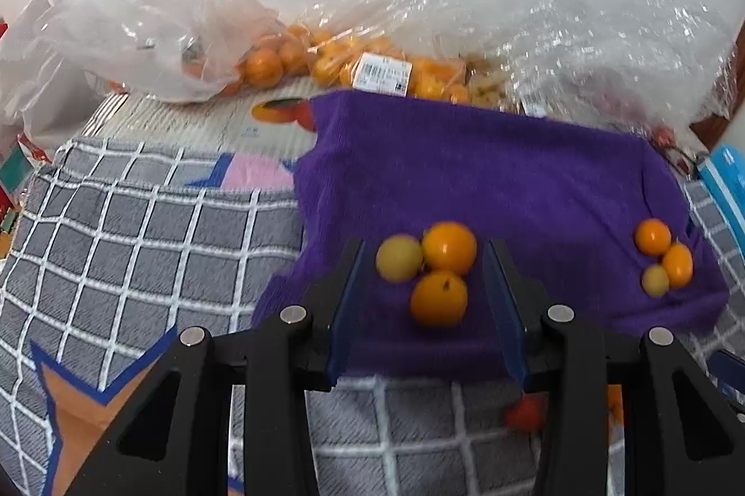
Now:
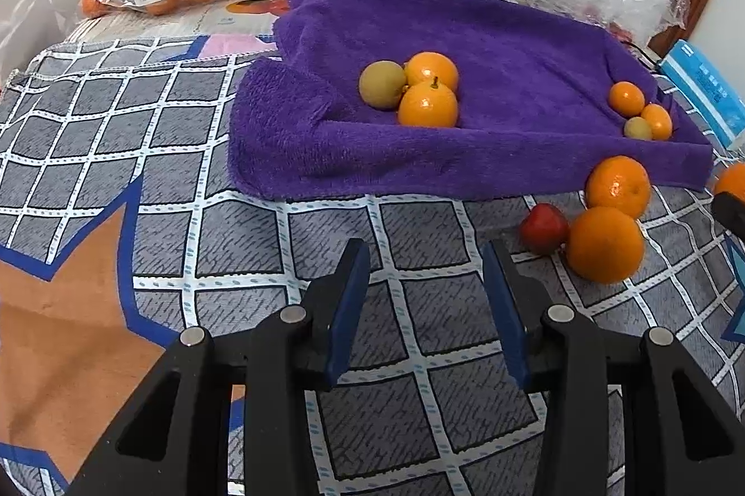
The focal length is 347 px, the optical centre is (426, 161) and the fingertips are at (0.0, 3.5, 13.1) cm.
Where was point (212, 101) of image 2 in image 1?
[235, 250]
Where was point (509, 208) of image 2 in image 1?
[500, 390]
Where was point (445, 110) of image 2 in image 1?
[454, 309]
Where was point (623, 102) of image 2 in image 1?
[648, 243]
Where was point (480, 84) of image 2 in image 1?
[503, 231]
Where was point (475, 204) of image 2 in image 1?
[471, 386]
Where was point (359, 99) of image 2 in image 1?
[376, 275]
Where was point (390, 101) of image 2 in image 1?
[406, 278]
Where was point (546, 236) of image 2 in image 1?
[524, 424]
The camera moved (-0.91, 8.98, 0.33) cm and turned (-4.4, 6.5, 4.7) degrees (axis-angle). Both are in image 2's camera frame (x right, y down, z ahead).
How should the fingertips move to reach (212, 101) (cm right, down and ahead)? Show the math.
Same point in image 1: (235, 250)
Lens distortion: too large to triangulate
Depth by eye: about 17.8 cm
Right of the camera: about -12.9 cm
Down from the camera: about -3.7 cm
Offset = (right, down, depth) - fingertips = (-12.9, -3.7, 17.8) - (0.0, 3.5, 13.1) = (-12.9, -7.2, 4.7) cm
Between the fingers? no
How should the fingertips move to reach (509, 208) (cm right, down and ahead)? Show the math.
Same point in image 1: (500, 390)
Lens distortion: too large to triangulate
Depth by eye: about 17.6 cm
Right of the camera: about 4.4 cm
Down from the camera: about 2.4 cm
Offset = (right, down, depth) - fingertips = (4.4, 2.4, 17.6) - (0.0, 3.5, 13.1) = (4.4, -1.1, 4.5) cm
Between the fingers? no
